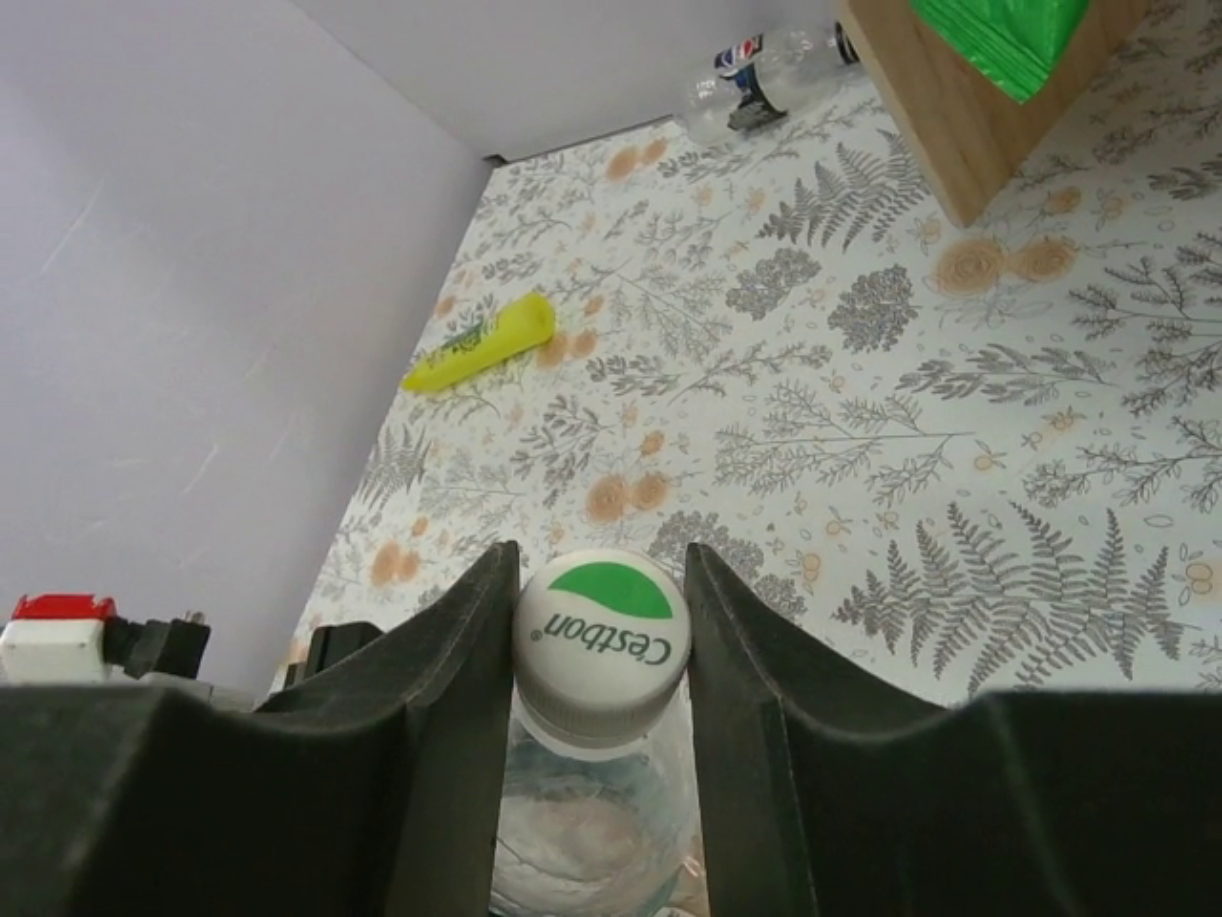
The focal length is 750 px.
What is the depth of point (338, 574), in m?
0.779
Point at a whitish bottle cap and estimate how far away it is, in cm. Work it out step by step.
Pixel: (604, 621)
Edge pixels: (602, 551), (602, 747)
Size in pixels = 747 - 551 = 196 px
True size: about 3.3 cm
Distance from the camera = focal length * true size / size in pixels = 750 * 3.3 / 196 = 12.6 cm
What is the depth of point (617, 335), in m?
0.633
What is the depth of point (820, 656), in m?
0.090
